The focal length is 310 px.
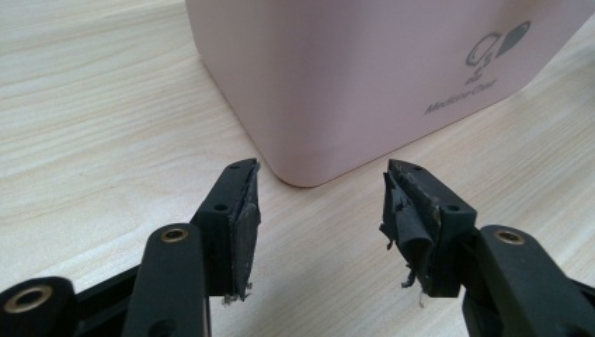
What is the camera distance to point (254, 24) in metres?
0.088

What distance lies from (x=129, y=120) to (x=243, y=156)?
74 millimetres

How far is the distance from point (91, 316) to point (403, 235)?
0.240ft

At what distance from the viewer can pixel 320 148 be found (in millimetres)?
135

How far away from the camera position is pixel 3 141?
167 mm

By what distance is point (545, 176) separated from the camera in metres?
0.184

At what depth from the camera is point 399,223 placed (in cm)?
8.5

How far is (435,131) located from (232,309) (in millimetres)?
159

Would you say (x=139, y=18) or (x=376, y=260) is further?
(x=139, y=18)

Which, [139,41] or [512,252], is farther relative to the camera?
[139,41]

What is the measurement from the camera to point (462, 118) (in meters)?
0.206

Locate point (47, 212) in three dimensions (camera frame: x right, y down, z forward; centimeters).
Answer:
(-12.0, 2.1, 14.5)

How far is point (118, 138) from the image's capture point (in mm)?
174

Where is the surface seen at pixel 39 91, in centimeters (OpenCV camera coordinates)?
(-16.3, -4.8, 19.1)

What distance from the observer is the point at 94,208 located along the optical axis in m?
0.148

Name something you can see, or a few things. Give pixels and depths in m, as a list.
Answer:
- box [309, 176]: 0.153 m

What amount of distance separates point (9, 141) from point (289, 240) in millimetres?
165

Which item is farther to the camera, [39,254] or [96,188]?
[96,188]
